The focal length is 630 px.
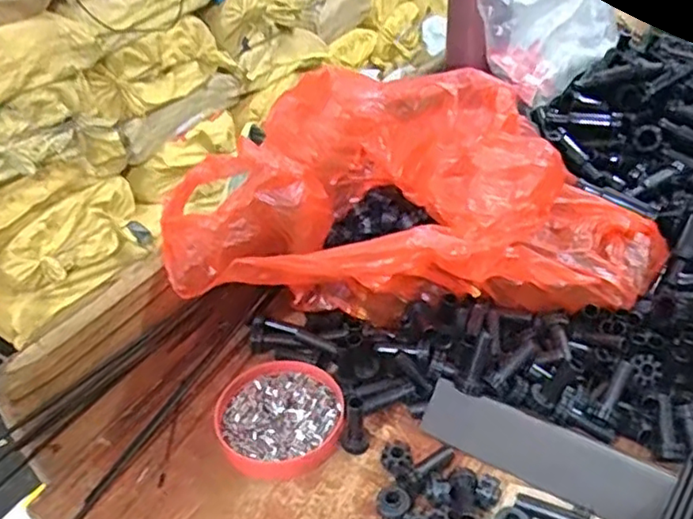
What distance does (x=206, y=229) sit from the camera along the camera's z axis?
0.41 meters

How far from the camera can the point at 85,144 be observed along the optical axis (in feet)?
4.91

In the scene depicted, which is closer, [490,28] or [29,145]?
[490,28]

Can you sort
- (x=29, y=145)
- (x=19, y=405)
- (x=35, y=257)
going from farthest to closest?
(x=35, y=257), (x=29, y=145), (x=19, y=405)

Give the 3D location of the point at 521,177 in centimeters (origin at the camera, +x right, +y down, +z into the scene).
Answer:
(10.3, -4.8, 37.4)

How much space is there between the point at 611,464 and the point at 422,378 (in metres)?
0.12

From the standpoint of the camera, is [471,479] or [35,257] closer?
[471,479]

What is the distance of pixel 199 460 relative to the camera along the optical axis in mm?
398

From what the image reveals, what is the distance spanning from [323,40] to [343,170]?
67.29 inches

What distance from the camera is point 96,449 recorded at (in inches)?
16.20

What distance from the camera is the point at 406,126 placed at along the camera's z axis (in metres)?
0.45

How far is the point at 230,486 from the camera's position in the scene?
0.38m

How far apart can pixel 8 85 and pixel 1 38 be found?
0.10m

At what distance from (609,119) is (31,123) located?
47.17 inches

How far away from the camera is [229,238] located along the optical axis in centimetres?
43.1

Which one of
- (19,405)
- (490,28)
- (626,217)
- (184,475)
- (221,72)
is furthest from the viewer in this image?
(221,72)

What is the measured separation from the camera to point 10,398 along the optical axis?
1.148 ft

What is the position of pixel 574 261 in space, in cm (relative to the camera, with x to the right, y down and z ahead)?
(15.2, 0.1, 42.3)

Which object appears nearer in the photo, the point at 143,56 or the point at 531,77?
the point at 531,77

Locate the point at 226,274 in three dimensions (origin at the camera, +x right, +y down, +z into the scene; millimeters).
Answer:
(-79, 10, 419)

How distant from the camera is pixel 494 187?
14.54 inches

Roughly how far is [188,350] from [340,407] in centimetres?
12.7

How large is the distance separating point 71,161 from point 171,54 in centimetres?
35.5
